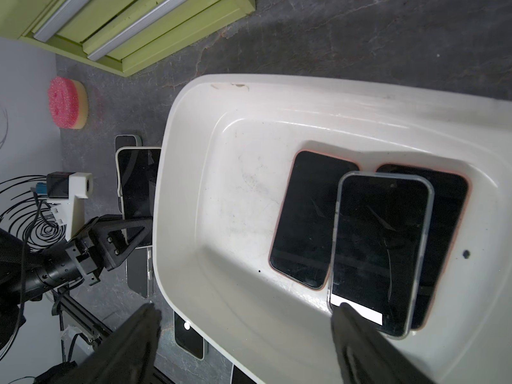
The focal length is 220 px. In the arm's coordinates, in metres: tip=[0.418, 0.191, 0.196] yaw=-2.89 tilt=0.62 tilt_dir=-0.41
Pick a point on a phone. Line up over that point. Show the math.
Phone: pixel (191, 341)
Where the gripper would land: (322, 225)
Error right in the image ≈ -0.213 m
Error up in the image ≈ -0.225 m
Image right, in the arm's axes = (cos(yaw), sin(yaw)) = (cos(-2.89), sin(-2.89)) = (-0.969, -0.249)
Image up, in the arm's axes = (-sin(yaw), cos(yaw)) = (0.249, -0.969)
Move = error right × image right + error up × image up = -0.213 × (-0.969, -0.249) + (-0.225) × (0.249, -0.969) = (0.150, 0.271) m
Target = tip + move = (0.418, 0.191) + (0.150, 0.271) = (0.568, 0.462) m
Distance to move = √(0.150² + 0.271²) = 0.310 m
Lined up already (within 0.02 m)? 0.310 ≥ 0.02, so no
